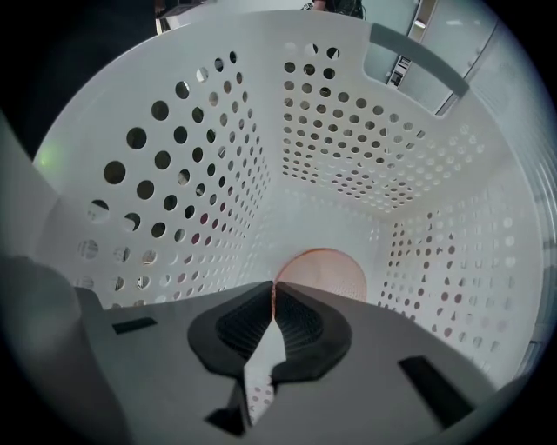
Prompt: If I'm looking through this camera, how far away is the surface at <216, 311>?
Response: about 6.6 centimeters

Prompt: How far away from the viewer does the surface at <319, 212> sit?
Response: about 23.0 centimeters

Prompt: How much distance separates the camera from the surface at <317, 214>?
Response: about 23.0 centimeters

